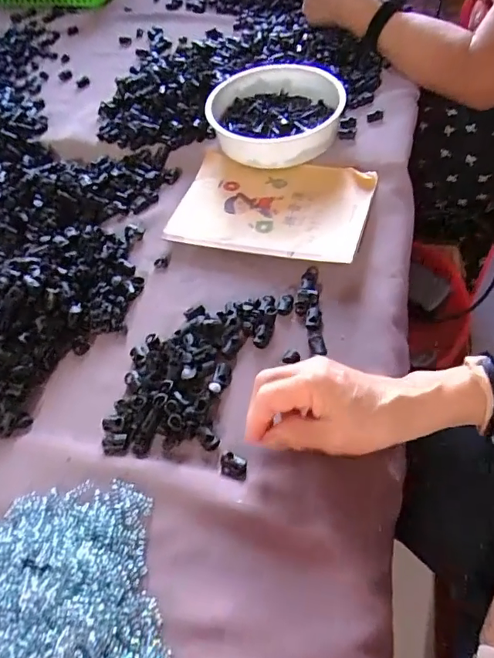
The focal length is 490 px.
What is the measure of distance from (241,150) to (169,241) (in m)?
0.137

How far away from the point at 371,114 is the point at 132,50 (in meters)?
0.426

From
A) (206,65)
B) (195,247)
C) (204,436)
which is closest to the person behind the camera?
(204,436)

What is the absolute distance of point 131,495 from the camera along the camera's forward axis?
380 mm

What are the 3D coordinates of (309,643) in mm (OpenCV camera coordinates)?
(40, 197, 320)

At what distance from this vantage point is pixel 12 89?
0.716 m

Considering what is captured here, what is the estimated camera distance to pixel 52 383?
447 mm

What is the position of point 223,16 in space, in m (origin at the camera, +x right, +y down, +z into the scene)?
(-0.040, -0.539, 0.801)

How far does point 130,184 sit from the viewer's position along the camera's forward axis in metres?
0.586

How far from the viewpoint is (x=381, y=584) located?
33.4 cm

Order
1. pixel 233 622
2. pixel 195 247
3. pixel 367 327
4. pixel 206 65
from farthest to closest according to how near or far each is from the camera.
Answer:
pixel 206 65 → pixel 195 247 → pixel 367 327 → pixel 233 622

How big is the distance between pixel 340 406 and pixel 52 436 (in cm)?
24.5

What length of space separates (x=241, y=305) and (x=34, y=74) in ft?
1.874

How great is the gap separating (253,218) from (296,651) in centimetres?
37.9

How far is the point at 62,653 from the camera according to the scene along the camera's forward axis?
31.7 centimetres

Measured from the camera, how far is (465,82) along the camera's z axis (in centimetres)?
62.1

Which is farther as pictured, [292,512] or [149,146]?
[149,146]

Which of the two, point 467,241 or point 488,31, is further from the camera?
point 467,241

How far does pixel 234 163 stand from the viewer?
567 mm

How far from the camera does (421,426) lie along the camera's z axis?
335 millimetres

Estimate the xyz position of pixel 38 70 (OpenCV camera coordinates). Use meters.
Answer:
(-0.329, -0.409, 0.756)

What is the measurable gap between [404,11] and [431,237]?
0.333m
